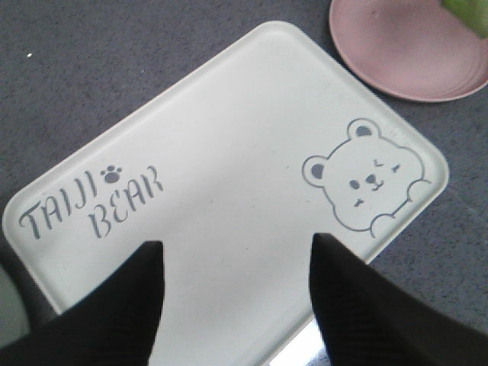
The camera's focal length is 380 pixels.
[request] A vertical line starts at the photo's centre and slides sideways. To reach a side edge without ever crossing the pink plate seen at <407, 47>, which way should it slide, right or left?
[reply] left
[request] If someone blew on the pink plate seen at <407, 47> from the side facing the middle of the photo, which way would it drift in the image, left or right?
[reply] right
